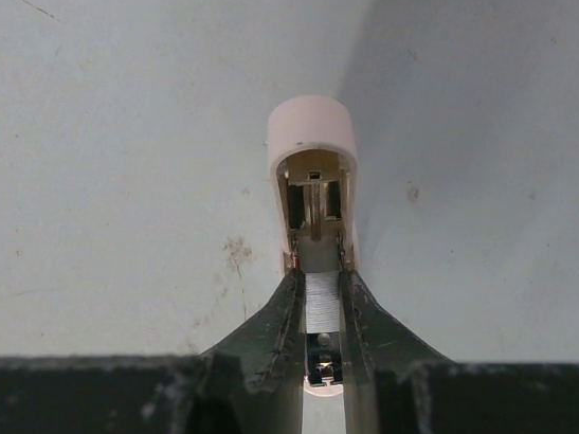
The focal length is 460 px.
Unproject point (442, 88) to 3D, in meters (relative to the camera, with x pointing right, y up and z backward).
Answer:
(0.059, 0.049, -0.171)

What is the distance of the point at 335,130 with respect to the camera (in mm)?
114

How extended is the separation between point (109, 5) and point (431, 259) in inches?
6.11

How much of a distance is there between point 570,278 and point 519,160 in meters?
0.051

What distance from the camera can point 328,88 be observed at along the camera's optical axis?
0.173 metres

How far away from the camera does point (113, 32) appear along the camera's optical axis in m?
0.177

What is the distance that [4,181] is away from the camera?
0.591 ft

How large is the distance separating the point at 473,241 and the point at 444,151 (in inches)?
1.44

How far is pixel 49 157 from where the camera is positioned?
0.588ft

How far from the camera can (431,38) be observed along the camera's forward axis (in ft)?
0.562

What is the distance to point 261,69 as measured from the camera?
0.573 ft

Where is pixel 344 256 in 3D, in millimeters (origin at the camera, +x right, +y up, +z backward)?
(18, -13, -147)

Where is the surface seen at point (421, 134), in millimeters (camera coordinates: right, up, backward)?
(51, 31, -172)

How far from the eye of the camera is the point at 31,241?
0.591ft

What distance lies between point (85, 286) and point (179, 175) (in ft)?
0.183

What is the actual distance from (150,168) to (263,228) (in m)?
0.048

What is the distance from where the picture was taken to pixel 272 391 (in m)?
0.060

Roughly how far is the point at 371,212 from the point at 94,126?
109mm
